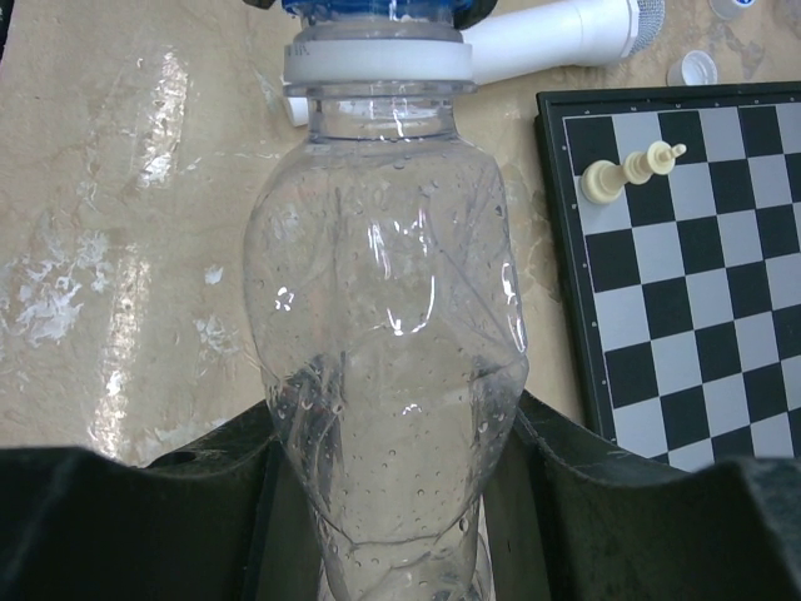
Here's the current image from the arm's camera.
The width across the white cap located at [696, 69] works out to 2.3 cm.
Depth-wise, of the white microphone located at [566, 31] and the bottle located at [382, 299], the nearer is the bottle.
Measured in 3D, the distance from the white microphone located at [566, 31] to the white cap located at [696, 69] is 12.3 cm.
